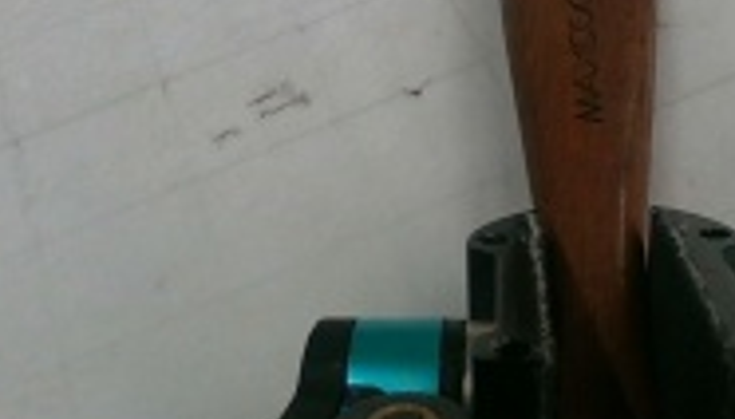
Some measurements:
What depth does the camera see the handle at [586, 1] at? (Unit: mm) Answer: 102mm
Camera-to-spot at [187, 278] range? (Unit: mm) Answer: 126mm
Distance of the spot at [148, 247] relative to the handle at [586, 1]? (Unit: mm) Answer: 71mm
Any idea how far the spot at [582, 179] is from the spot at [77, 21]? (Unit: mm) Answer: 96mm
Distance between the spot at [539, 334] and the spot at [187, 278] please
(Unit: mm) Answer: 66mm
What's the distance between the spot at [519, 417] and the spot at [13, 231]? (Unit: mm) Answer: 93mm
